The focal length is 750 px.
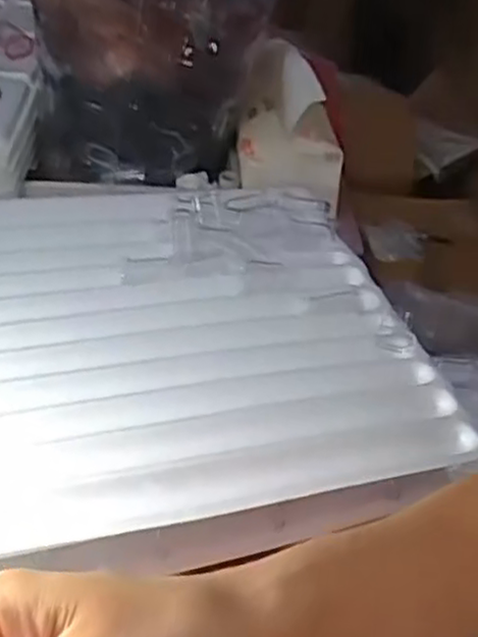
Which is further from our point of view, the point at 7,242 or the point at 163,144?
the point at 163,144

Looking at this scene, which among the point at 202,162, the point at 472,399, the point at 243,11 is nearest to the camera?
the point at 243,11

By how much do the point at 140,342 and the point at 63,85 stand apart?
290mm

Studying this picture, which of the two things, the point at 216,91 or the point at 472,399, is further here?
the point at 472,399

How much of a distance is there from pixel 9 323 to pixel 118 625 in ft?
1.022

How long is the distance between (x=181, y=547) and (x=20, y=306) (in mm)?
195

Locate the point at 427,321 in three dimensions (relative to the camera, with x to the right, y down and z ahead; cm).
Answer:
(21.6, 0.5, 87.6)

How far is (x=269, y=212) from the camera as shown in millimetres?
591

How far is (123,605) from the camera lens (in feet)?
0.663

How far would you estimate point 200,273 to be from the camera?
20.69 inches

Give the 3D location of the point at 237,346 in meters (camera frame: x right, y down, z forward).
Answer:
(-0.001, 0.018, 0.472)

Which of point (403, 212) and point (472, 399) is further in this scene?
point (403, 212)

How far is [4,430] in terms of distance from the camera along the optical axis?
40.4 centimetres

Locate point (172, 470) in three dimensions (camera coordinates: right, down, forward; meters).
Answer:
(-0.035, 0.080, 0.386)

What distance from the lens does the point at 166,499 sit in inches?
14.70

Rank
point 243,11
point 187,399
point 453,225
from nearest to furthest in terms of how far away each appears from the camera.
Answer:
1. point 187,399
2. point 243,11
3. point 453,225

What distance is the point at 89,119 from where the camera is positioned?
0.644 metres

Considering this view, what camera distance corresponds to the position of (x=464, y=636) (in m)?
0.288

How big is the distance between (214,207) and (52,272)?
141 mm

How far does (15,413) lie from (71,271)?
14.1 cm

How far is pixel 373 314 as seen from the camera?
20.17 inches

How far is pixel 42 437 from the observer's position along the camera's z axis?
1.309ft

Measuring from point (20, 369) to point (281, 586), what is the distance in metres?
0.259
